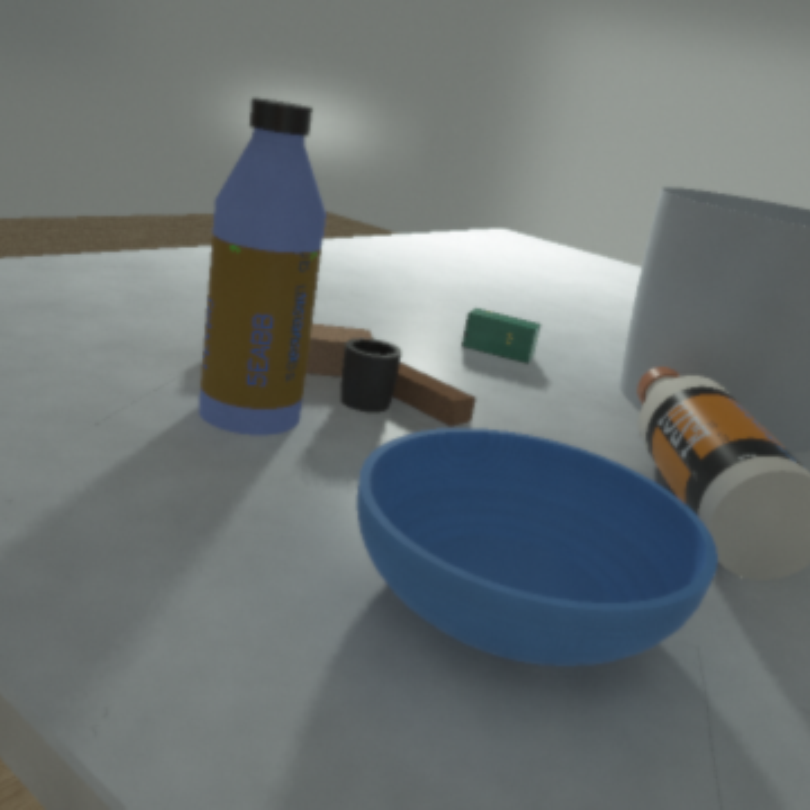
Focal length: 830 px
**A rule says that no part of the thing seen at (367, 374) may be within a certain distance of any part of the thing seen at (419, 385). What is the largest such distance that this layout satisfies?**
7 millimeters.

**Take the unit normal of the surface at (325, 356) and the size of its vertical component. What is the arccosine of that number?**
90 deg.

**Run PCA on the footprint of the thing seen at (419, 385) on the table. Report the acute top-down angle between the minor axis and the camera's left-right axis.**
49 deg.

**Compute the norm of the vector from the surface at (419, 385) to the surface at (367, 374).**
39 millimeters.

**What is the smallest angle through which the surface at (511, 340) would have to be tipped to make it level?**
90 deg.

